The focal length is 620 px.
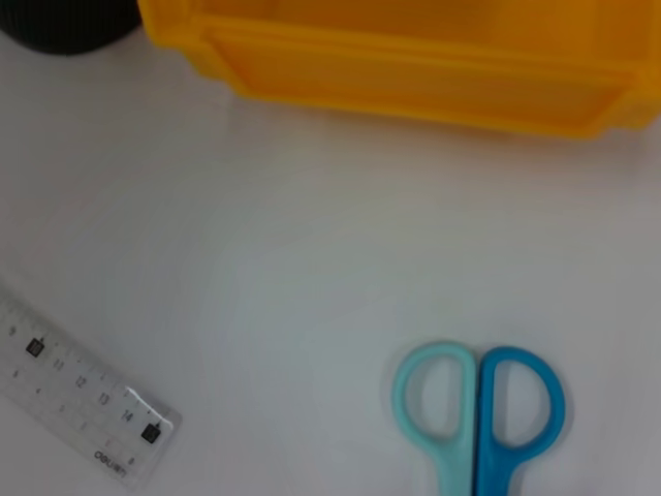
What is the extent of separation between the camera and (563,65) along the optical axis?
0.497 ft

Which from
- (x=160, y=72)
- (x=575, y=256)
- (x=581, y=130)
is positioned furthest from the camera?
(x=160, y=72)

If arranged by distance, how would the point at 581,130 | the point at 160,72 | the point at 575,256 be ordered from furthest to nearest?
the point at 160,72 → the point at 575,256 → the point at 581,130

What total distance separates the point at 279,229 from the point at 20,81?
0.117 metres

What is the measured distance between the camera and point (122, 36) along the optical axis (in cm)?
23.6

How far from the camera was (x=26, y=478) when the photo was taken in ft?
0.696

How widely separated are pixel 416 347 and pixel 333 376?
1.15 inches

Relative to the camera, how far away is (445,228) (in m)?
0.211

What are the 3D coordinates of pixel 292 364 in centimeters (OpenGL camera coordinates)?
(-1.5, -3.8, -20.9)

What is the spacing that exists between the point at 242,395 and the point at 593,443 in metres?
0.112

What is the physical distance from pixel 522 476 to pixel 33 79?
0.730 ft

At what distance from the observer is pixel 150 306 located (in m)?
0.218

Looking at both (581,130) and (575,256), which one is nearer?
(581,130)

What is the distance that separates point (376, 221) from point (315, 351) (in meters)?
0.049

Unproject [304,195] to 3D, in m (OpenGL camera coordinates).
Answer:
(-0.012, 0.019, -0.219)

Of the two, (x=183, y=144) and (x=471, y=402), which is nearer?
(x=471, y=402)

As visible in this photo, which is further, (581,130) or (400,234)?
(400,234)

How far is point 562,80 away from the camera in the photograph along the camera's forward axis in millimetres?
156

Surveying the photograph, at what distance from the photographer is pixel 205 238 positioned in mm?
220

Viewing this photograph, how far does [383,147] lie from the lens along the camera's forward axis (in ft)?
0.717

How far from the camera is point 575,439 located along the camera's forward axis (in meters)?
0.196

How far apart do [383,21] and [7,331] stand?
0.173m

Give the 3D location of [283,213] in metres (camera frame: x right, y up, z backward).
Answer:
(-0.019, 0.013, -0.218)
